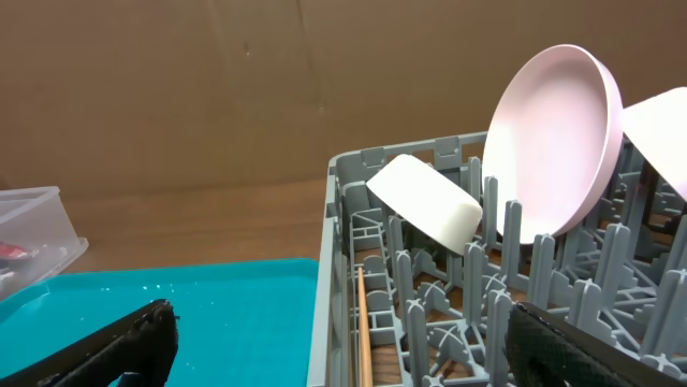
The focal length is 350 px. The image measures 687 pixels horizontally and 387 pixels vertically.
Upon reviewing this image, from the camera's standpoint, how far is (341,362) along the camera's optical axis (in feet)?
0.703

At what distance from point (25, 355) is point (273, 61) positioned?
488mm

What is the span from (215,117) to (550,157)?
21.00 inches

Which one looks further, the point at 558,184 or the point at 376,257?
the point at 376,257

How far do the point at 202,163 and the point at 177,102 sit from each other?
12.1cm

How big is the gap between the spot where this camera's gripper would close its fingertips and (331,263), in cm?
15.8

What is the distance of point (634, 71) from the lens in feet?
1.662

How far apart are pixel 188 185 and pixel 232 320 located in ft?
1.416

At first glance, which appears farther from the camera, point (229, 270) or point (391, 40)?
point (391, 40)

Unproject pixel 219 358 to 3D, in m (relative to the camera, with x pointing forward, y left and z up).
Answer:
(0.314, 0.110, -0.151)

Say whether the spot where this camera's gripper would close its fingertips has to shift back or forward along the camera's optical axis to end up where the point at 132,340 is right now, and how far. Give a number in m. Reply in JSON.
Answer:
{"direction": "back", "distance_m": 0.019}

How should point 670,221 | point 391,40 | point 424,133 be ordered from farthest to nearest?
point 424,133 → point 391,40 → point 670,221

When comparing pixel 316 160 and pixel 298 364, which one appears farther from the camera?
pixel 316 160

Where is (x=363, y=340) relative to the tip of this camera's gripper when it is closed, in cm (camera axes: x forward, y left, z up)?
(18.0, -1.8, -8.2)

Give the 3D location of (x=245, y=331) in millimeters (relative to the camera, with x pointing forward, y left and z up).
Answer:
(339, 93, -136)

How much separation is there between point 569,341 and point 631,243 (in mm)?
331

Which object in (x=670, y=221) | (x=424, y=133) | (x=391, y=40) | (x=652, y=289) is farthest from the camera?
(x=424, y=133)

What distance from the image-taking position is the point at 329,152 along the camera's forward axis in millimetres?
632

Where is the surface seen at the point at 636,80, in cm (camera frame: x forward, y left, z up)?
(51.1, -43.8, 16.6)

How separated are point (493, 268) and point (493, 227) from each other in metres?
0.049

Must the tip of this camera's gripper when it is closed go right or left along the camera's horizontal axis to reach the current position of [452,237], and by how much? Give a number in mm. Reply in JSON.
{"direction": "right", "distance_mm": 97}

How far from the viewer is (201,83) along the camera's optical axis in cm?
60.7

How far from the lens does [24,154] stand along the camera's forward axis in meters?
0.742

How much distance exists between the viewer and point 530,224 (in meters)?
0.319

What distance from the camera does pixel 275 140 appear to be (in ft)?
2.085

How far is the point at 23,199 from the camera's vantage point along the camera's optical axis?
52.4 cm

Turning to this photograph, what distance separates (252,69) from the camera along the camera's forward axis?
22.92 inches
